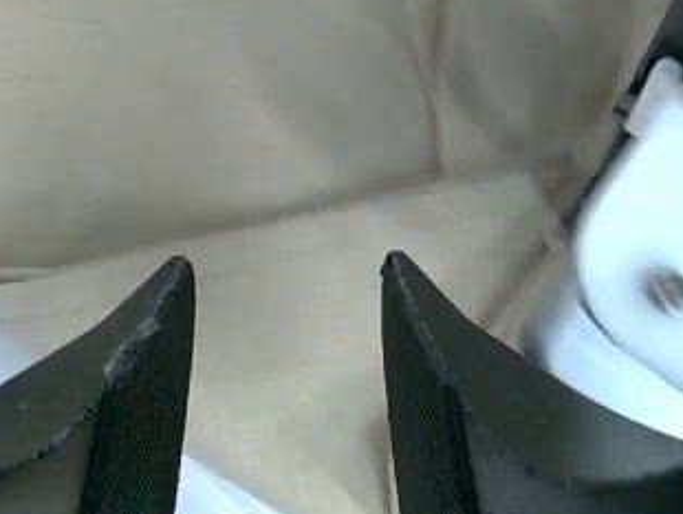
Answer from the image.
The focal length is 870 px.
the spot at pixel (430,415) depth from viewpoint:
3.8 inches
the spot at pixel (261,239) camera distance:
10.1 inches
front-most of the spot at pixel (488,40), the spot at pixel (3,186):
the spot at pixel (3,186)
